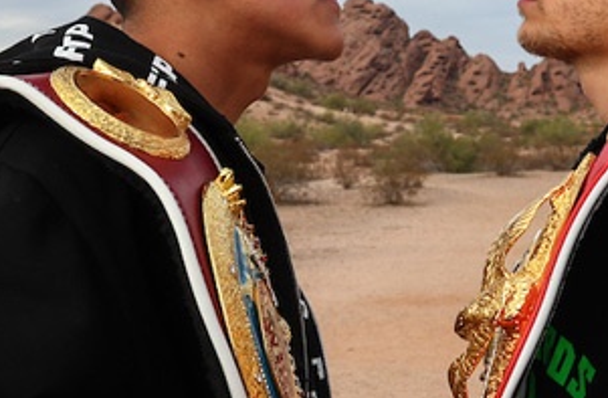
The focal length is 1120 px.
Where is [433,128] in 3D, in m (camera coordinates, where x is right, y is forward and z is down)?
(3.41, 29.18, -1.86)

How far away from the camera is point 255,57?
7.02 ft

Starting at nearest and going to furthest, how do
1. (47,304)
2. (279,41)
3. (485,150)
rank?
(47,304) < (279,41) < (485,150)

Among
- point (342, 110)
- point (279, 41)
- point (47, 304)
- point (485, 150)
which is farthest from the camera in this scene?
point (342, 110)

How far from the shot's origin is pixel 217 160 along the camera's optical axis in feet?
5.69

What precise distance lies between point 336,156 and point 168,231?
2668cm

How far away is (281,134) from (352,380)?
2755 centimetres

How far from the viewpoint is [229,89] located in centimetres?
214

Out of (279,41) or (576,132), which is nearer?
(279,41)

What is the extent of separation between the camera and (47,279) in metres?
1.44

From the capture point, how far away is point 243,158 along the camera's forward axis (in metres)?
1.86

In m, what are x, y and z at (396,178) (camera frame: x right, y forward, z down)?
(1.70, 20.32, -0.37)

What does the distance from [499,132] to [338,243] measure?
84.9 feet

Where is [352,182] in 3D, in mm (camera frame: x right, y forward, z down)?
(977, 22337, -325)

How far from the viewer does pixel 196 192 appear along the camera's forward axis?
61.4 inches

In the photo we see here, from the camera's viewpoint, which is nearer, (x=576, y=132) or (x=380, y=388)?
(x=380, y=388)

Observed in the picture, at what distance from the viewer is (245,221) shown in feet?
5.83

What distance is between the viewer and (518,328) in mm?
1764

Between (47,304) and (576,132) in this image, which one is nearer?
(47,304)

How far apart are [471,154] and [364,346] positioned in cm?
1785

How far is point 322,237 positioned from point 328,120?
30264 mm

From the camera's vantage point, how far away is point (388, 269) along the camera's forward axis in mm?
13107

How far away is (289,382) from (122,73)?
1.71 feet
